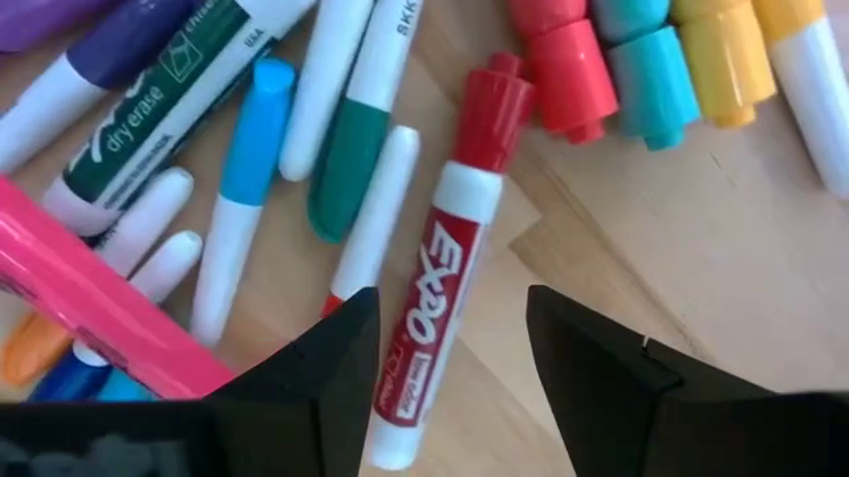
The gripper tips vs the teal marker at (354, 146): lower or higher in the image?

The gripper tips are lower in the image.

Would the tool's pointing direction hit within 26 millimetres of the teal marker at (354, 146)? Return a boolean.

False

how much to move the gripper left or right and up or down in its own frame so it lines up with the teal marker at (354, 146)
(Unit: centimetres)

To line the gripper up with the teal marker at (354, 146) in its own frame, it should move 2.8 centimetres to the left and 3.8 centimetres up.

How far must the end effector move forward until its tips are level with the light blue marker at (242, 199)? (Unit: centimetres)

1.5 centimetres more.

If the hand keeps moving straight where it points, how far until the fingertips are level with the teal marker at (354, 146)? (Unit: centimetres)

The teal marker at (354, 146) is 1.7 centimetres ahead.

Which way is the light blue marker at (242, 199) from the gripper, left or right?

Should be left.

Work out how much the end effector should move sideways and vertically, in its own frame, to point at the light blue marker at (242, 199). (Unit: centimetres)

Move the gripper 5.9 centimetres to the left and 2.4 centimetres up.

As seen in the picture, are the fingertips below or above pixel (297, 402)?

The fingertips appear above pixel (297, 402) in the picture.

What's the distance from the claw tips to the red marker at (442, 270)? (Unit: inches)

About 0.5 inches straight-line.

